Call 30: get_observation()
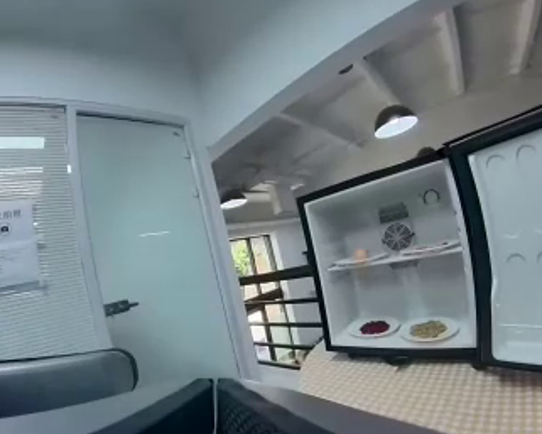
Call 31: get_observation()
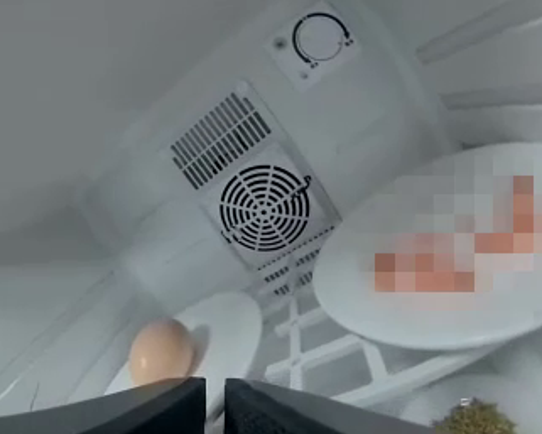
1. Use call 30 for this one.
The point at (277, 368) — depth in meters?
approx. 1.89 m
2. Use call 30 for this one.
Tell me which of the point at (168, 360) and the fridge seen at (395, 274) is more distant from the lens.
the point at (168, 360)
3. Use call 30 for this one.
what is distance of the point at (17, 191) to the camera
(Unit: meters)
approx. 0.98 m
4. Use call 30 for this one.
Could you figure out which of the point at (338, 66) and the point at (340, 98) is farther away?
the point at (340, 98)
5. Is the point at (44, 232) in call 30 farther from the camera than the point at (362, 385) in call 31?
yes
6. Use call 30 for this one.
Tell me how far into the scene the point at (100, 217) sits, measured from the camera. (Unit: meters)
approx. 1.33 m
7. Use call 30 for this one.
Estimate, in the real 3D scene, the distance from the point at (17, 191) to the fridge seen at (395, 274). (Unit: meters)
approx. 1.79 m
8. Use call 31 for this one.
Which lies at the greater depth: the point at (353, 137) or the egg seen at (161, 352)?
the point at (353, 137)
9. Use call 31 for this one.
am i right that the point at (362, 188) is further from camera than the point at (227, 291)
no
